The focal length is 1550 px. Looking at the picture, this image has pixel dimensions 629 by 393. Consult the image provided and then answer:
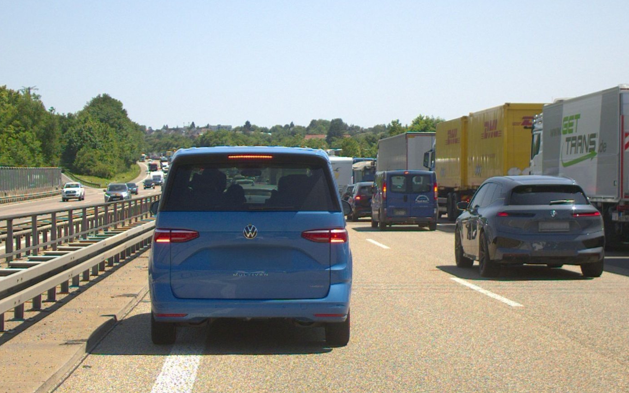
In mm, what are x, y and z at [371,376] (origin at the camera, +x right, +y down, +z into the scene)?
(457, 1446, 12466)

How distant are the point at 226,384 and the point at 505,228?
1377cm

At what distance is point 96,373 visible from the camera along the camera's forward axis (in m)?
12.6

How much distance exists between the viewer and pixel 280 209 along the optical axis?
13.9m

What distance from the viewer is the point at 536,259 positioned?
81.2ft

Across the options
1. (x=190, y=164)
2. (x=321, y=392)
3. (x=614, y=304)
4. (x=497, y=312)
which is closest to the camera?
(x=321, y=392)

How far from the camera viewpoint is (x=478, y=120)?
190 feet

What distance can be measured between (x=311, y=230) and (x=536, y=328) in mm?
3971

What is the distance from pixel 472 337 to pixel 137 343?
3.40m

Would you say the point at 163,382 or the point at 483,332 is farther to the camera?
the point at 483,332

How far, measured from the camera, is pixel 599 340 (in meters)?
15.6

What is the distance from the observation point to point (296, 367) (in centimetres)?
1329

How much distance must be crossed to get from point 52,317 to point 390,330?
12.0ft

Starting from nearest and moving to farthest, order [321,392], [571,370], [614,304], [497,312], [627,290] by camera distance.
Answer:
[321,392], [571,370], [497,312], [614,304], [627,290]

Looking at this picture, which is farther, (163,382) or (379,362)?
(379,362)

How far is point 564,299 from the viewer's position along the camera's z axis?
21.0m

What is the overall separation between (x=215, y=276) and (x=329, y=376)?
5.98 feet

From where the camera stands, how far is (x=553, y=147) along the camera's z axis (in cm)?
4151

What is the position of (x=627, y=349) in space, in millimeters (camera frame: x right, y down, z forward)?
(2958, 1438, 14668)

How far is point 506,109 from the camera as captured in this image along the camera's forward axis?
51.0 metres

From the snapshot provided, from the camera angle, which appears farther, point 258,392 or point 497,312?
point 497,312

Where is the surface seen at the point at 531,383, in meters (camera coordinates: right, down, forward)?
(1.69, 1.45, 12.09)

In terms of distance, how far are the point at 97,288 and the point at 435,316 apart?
5.41 meters
